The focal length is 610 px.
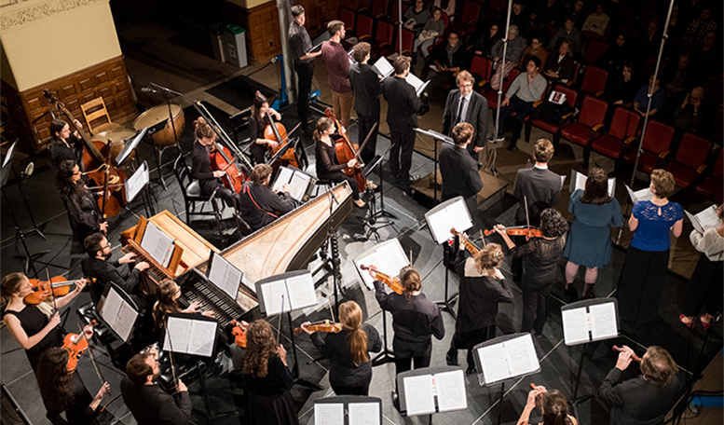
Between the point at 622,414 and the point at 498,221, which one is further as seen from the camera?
the point at 498,221

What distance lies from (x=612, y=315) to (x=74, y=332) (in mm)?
4695

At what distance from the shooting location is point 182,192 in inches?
277

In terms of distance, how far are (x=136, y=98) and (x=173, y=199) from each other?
2.74m

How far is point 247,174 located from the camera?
6570 millimetres

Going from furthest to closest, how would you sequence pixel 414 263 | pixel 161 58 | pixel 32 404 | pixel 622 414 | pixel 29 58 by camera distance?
pixel 161 58 → pixel 29 58 → pixel 414 263 → pixel 32 404 → pixel 622 414

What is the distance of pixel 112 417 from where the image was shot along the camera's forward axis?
16.4ft

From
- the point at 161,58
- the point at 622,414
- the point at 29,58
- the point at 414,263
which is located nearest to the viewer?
the point at 622,414

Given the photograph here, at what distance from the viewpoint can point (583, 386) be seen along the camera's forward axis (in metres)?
5.08

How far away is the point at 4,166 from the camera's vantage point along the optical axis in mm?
6086

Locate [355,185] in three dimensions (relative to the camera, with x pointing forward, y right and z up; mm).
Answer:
(6566, -70, 284)

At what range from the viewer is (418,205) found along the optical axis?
707cm

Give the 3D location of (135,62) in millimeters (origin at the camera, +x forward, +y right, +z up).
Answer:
(10148, -3748, 2476)

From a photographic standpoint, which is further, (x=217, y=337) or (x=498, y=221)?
(x=498, y=221)

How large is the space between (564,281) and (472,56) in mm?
3853

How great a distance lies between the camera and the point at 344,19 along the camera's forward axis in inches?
396

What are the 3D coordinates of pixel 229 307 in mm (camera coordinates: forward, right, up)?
(4832, -1043, -745)

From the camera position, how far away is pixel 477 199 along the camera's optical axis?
22.2 ft

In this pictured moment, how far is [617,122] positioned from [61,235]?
652 centimetres

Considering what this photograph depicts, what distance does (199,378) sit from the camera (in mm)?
4840

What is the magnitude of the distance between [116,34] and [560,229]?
6.66m

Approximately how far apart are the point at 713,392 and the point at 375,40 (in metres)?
6.84

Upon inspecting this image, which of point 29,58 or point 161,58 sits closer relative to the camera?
point 29,58
